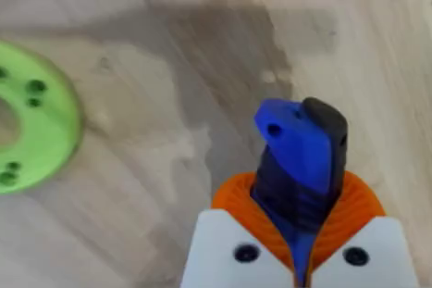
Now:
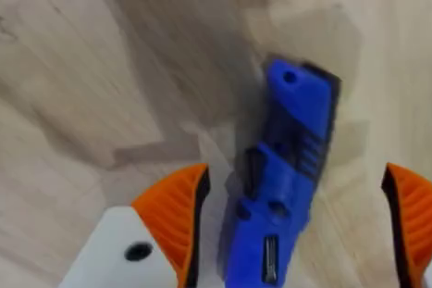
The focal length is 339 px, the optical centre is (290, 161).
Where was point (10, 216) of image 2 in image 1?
[99, 206]
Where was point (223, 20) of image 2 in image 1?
[249, 51]
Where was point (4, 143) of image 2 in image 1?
[99, 147]
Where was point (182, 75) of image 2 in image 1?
[221, 93]
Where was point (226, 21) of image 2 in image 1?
[251, 51]
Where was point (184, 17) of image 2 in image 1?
[221, 50]
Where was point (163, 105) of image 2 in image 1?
[208, 116]
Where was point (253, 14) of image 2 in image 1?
[270, 45]
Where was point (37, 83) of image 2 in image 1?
[123, 103]
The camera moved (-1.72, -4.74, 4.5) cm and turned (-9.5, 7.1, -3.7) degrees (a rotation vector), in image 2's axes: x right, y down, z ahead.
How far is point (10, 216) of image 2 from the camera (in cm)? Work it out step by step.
Match in image 1: (99, 206)
Lens distortion: small
With the camera's turn undone = (99, 206) rotated by (9.5, -7.1, 3.7) degrees = (40, 136)
Disparity in y = 136 - 216 = -80 px
Pixels from centre = 136 - 161 = -25 px
Depth = (focal length * move down - pixels from centre * move ahead) / disparity = (339 * (-4.74) - (-25) * 4.5) / (-80) = (-1606.86 - (-112.5)) / (-80) = -1494.36 / (-80) = 18.7 cm
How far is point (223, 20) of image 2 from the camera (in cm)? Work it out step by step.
Match in image 1: (249, 51)
Lens distortion: small
With the camera's turn undone = (249, 51) rotated by (9.5, -7.1, 3.7) degrees = (211, -23)
Disparity in y = -23 - 20 = -43 px
Pixels from centre = -23 - 161 = -184 px
Depth = (focal length * move down - pixels from centre * move ahead) / disparity = (339 * (-4.74) - (-184) * 4.5) / (-43) = (-1606.86 - (-828)) / (-43) = -778.86 / (-43) = 18.1 cm
